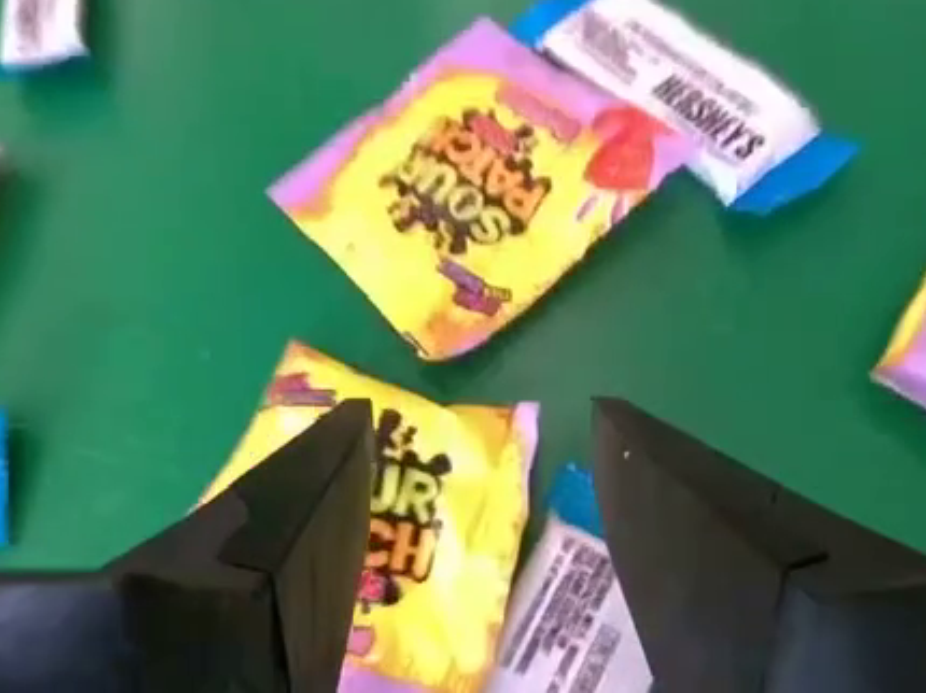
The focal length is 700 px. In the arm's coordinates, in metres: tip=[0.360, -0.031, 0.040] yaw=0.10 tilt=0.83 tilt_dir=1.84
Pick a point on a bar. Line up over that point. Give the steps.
Bar: pixel (563, 618)
Going straight down, the gripper lands at: (512, 487)
Gap right in the image: about 0.009 m
Gap up in the image: about -0.025 m
Image right, in the arm's axes = (cos(yaw), sin(yaw)) = (cos(0.10), sin(0.10)) = (0.995, 0.100)
Image up, in the arm's axes = (-sin(yaw), cos(yaw)) = (-0.100, 0.995)
Move = gap right * image right + gap up * image up = 0.009 * (0.995, 0.100) + (-0.025) * (-0.100, 0.995) = (0.011, -0.024) m
Target = tip + move = (0.360, -0.031) + (0.011, -0.024) = (0.371, -0.055) m
Length of the move = sqrt(0.011^2 + (-0.024)^2) = 0.026 m
Lined up before moving (within 0.02 m)? 0.026 >= 0.02, so no
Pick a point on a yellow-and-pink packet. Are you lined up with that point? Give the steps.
Yellow-and-pink packet: pixel (401, 532)
Going straight down, the gripper lands at: (512, 487)
Gap right in the image: about -0.023 m
Gap up in the image: about -0.009 m
Image right, in the arm's axes = (cos(yaw), sin(yaw)) = (cos(0.10), sin(0.10)) = (0.995, 0.100)
Image up, in the arm's axes = (-sin(yaw), cos(yaw)) = (-0.100, 0.995)
Move = gap right * image right + gap up * image up = -0.023 * (0.995, 0.100) + (-0.009) * (-0.100, 0.995) = (-0.022, -0.011) m
Target = tip + move = (0.360, -0.031) + (-0.022, -0.011) = (0.338, -0.042) m
Length of the move = sqrt((-0.022)^2 + (-0.011)^2) = 0.025 m
Lined up (within 0.02 m)? 0.025 >= 0.02, so no
